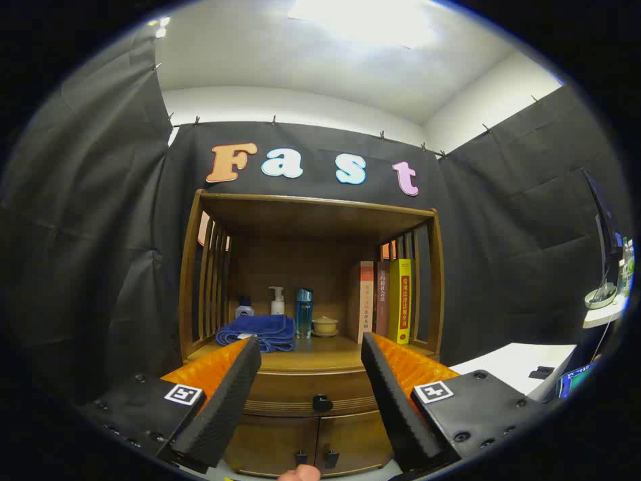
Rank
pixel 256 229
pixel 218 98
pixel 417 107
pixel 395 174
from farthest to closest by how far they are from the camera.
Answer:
pixel 417 107, pixel 218 98, pixel 395 174, pixel 256 229

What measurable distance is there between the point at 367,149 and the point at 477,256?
115.5 cm

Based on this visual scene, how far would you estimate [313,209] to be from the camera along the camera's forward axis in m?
0.55

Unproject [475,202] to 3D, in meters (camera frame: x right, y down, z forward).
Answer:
(1.148, -0.335, 1.327)

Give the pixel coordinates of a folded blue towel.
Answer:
[257,332]

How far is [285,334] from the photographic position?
0.53 meters

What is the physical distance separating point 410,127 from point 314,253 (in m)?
2.42

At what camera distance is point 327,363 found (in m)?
0.42

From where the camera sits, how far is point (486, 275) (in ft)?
3.69

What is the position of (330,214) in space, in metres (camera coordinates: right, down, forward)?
(0.027, -0.077, 0.577)

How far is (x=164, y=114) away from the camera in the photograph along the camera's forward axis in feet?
3.50

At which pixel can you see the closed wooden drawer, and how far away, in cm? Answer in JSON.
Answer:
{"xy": [303, 392], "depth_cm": 35.4}

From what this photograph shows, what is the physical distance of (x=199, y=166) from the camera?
1.17 meters

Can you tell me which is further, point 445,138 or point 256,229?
point 445,138

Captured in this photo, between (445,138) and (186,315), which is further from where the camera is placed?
(445,138)

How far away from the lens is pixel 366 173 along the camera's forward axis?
1346 millimetres

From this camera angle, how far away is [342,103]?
81.75 inches

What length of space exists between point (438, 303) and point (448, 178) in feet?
5.18

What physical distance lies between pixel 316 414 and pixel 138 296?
1.06m
